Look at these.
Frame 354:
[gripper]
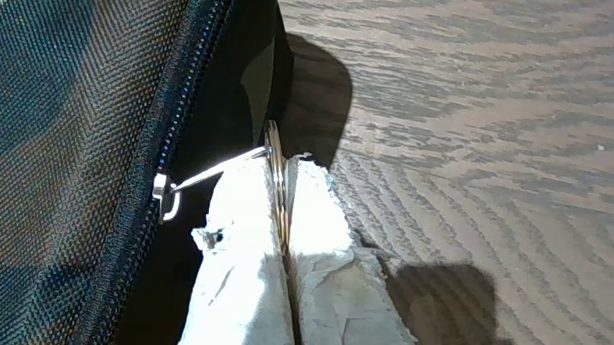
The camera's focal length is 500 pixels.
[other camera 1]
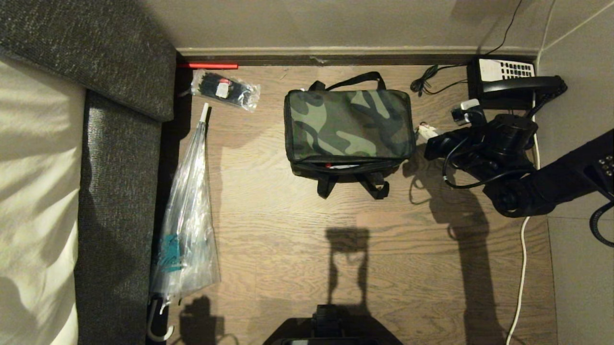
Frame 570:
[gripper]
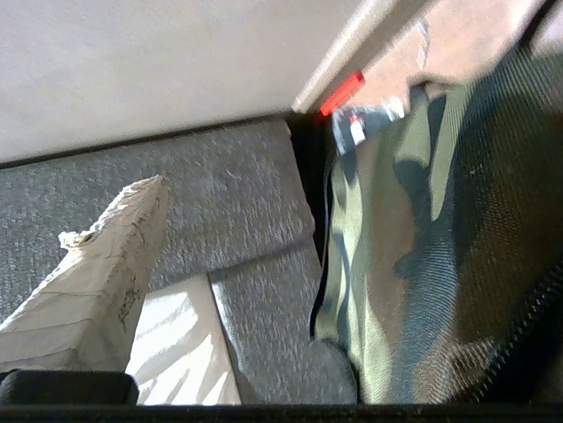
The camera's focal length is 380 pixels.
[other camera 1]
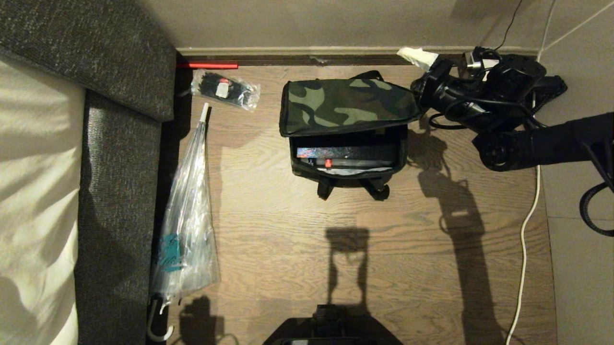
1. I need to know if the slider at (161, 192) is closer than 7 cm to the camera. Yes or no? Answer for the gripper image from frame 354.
no
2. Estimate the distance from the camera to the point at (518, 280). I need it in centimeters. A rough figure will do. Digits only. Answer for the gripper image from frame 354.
28
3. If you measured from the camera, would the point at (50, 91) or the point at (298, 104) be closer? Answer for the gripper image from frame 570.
point at (50, 91)
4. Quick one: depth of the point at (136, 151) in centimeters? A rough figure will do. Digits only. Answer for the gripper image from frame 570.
65
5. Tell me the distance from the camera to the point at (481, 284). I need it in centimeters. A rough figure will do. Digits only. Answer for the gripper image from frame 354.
28
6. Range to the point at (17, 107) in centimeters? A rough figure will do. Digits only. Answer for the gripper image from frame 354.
12
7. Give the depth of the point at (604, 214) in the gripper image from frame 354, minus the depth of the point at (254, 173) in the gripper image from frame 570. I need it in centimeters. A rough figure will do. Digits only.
-41
